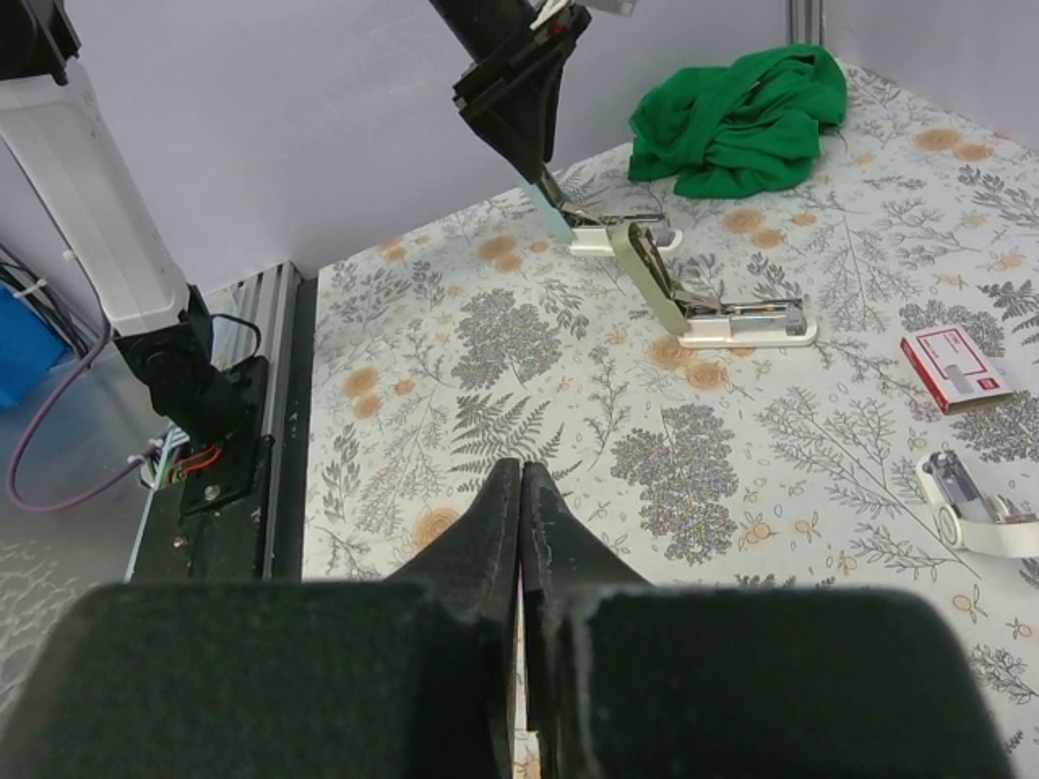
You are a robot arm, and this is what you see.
The estimated width of the red-printed box is 1.7 inches.
From where the picture was taken, the red-printed box is about 16.2 inches away.
